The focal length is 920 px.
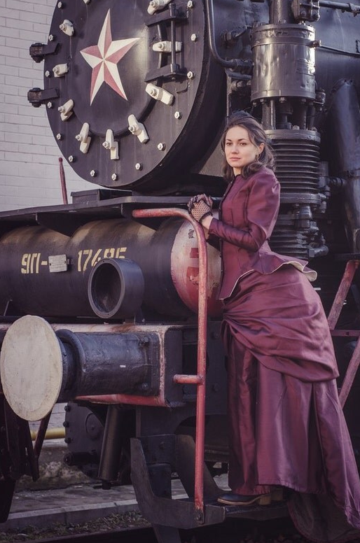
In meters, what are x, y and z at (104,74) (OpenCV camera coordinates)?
(-0.40, -1.03, 4.80)

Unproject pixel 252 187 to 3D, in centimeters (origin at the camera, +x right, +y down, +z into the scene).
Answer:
(30, -34, 379)

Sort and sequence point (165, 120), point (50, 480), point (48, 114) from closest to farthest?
point (165, 120), point (48, 114), point (50, 480)

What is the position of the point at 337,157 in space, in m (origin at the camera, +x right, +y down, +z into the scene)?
(0.79, -0.57, 4.58)

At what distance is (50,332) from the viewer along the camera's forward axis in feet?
11.4

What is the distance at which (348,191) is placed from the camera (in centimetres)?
456

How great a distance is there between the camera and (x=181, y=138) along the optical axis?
435 centimetres

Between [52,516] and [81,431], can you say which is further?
[52,516]

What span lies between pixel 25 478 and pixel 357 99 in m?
3.78

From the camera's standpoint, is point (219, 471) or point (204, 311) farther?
point (219, 471)

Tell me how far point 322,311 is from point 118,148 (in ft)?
4.95

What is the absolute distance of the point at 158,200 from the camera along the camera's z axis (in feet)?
12.8

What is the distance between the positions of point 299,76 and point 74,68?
4.93ft

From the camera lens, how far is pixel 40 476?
22.3 feet

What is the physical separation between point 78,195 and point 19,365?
3.68 feet

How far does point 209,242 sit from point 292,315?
0.52 metres

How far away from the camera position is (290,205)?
4.06 m

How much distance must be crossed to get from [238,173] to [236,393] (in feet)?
3.07

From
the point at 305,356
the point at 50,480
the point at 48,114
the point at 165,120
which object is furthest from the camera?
the point at 50,480

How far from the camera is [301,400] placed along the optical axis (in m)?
3.66

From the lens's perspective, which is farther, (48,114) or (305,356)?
(48,114)

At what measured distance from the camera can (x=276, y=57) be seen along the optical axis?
4.05 meters

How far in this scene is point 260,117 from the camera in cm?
429
